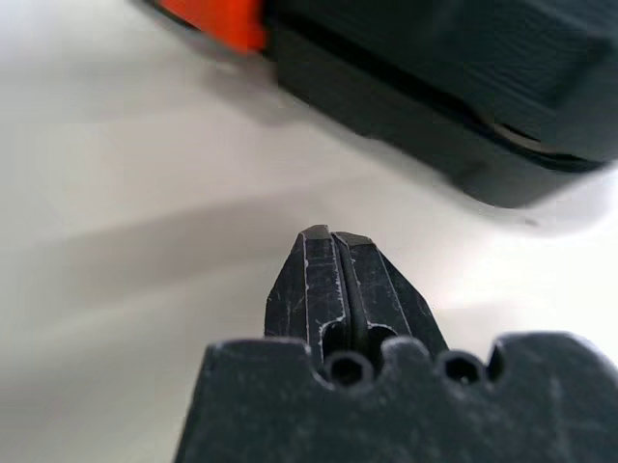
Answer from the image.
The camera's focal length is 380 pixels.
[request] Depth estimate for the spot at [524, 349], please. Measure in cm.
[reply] 5cm.
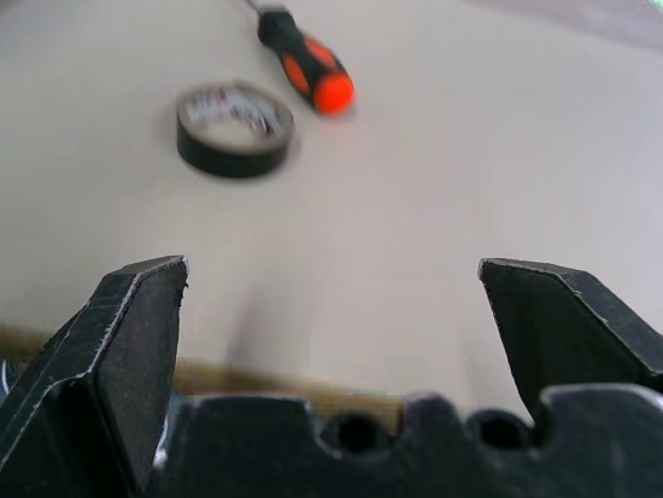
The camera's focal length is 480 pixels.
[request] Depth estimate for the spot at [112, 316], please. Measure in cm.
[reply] 7cm.
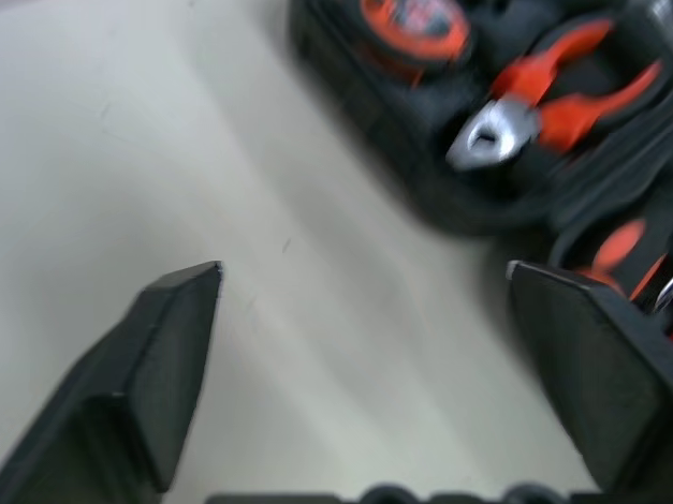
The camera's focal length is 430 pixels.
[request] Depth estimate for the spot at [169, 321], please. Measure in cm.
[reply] 7cm.
